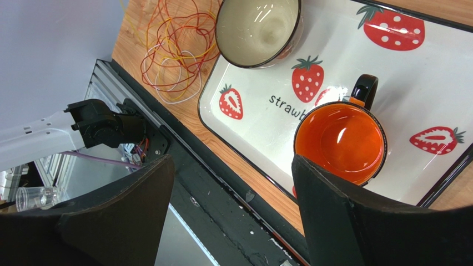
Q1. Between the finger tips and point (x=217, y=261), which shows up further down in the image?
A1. point (x=217, y=261)

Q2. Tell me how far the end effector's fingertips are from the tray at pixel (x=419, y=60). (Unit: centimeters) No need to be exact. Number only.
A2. 26

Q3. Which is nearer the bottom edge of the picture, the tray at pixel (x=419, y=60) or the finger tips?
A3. the finger tips

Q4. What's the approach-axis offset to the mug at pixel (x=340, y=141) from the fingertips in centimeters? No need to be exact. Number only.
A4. 10

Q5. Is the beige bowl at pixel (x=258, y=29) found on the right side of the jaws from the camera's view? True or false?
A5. true

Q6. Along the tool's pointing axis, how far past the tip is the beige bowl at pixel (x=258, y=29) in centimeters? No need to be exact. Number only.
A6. 27

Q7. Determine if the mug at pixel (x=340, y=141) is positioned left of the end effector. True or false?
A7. false

